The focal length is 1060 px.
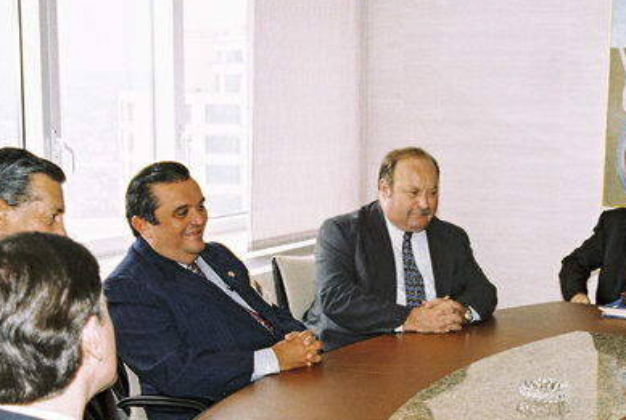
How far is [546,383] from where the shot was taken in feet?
9.39

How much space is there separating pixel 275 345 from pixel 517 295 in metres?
3.25

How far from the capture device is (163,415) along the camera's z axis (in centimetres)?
332

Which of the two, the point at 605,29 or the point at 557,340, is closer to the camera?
the point at 557,340

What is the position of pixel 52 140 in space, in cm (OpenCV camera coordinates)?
(-112, -29, 477)

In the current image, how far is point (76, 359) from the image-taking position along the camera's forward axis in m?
1.60

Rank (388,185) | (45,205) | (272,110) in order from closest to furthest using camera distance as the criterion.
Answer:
(45,205)
(388,185)
(272,110)

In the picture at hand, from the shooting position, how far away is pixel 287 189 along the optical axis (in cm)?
601

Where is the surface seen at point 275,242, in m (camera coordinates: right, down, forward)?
(-0.20, 0.18, 5.94)

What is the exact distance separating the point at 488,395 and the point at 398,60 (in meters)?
4.03

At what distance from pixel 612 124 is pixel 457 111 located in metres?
0.98

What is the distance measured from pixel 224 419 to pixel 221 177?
3369mm

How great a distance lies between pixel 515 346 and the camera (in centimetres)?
354

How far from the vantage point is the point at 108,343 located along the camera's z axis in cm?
168

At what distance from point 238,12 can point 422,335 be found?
2846 mm

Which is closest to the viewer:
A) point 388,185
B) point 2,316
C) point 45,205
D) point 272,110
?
point 2,316

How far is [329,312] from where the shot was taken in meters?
3.99

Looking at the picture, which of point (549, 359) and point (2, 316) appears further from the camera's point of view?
point (549, 359)

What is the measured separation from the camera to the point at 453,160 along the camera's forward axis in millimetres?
6514

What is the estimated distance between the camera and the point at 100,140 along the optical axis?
512 centimetres

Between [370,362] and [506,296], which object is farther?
[506,296]

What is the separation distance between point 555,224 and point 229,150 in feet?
6.38

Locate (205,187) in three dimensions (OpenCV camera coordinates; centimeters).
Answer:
(-58, -12, 589)
